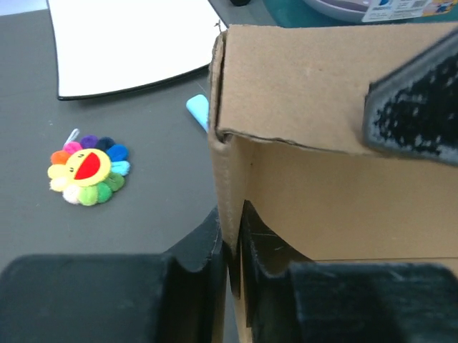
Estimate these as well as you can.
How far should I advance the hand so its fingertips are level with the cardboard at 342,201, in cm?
Approx. 1.6 centimeters
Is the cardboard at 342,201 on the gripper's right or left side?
Right
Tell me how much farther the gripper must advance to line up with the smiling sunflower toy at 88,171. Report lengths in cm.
Approx. 8.1 centimeters
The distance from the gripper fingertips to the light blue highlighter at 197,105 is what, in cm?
Approx. 17.3 centimeters
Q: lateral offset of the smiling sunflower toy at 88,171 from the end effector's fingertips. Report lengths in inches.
Left 5.2 inches
